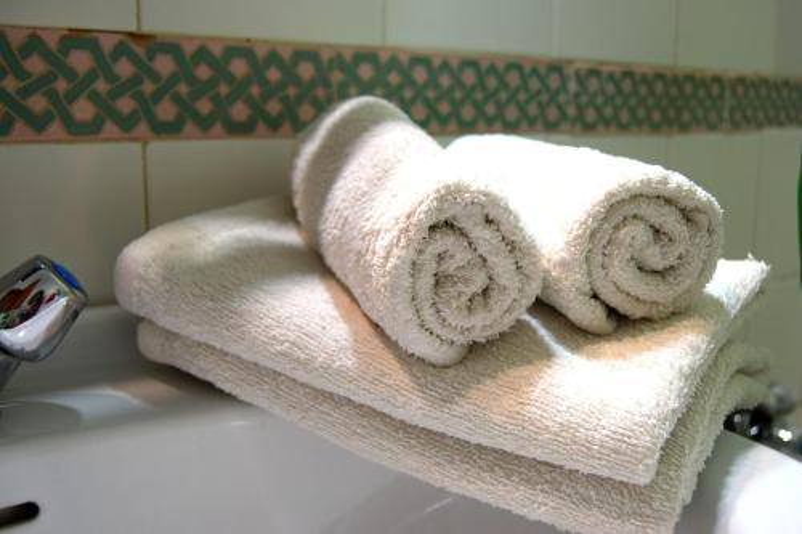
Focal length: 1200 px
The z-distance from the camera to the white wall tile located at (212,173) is 104.2 centimeters.
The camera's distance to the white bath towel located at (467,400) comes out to 74.0 centimeters.
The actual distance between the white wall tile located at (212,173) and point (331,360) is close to 31.6 centimeters.
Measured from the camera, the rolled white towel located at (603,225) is 76.2 centimeters away.
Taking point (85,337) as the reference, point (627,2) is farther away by 35.3 centimeters.
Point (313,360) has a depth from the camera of 79.4 centimeters.
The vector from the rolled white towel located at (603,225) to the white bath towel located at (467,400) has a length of 14.1 centimeters.
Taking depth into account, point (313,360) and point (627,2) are 71.0 centimeters apart.
